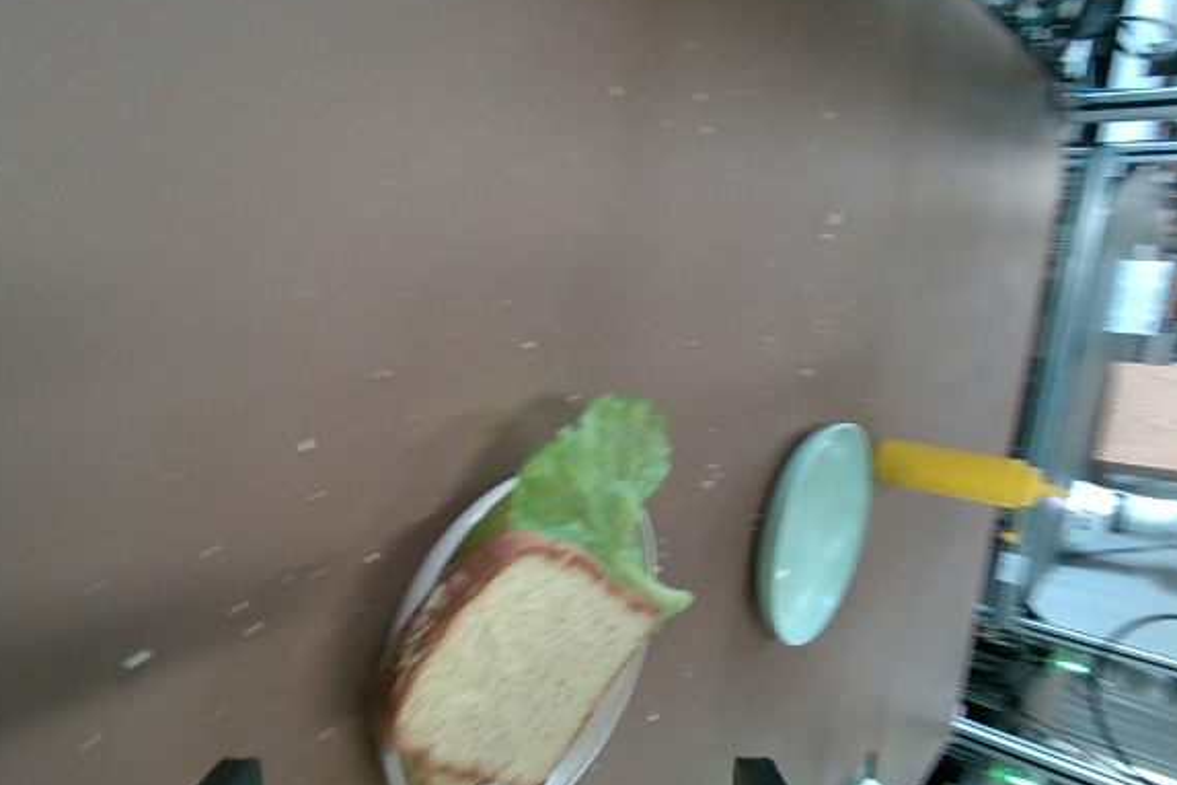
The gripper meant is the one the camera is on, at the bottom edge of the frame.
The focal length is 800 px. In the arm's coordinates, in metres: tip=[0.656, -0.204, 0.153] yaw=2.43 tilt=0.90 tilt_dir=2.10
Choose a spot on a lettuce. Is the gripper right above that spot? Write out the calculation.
Lettuce: pixel (582, 490)
Where the gripper would land: (139, 560)
Gap right in the image ≈ 0.169 m
Gap up in the image ≈ -0.014 m (as if seen from straight overhead; perspective puts the point's pixel above the landing spot)
Image right, in the arm's axes = (cos(yaw), sin(yaw)) = (cos(2.43), sin(2.43)) = (-0.757, 0.653)
Image up, in the arm's axes = (-sin(yaw), cos(yaw)) = (-0.653, -0.757)
Move = gap right * image right + gap up * image up = 0.169 * (-0.757, 0.653) + (-0.014) * (-0.653, -0.757) = (-0.119, 0.121) m
New position = tip + move = (0.656, -0.204) + (-0.119, 0.121) = (0.537, -0.083) m
Distance to move = sqrt((-0.119)^2 + 0.121^2) = 0.170 m
Lined up (within 0.02 m)? 0.170 >= 0.02, so no
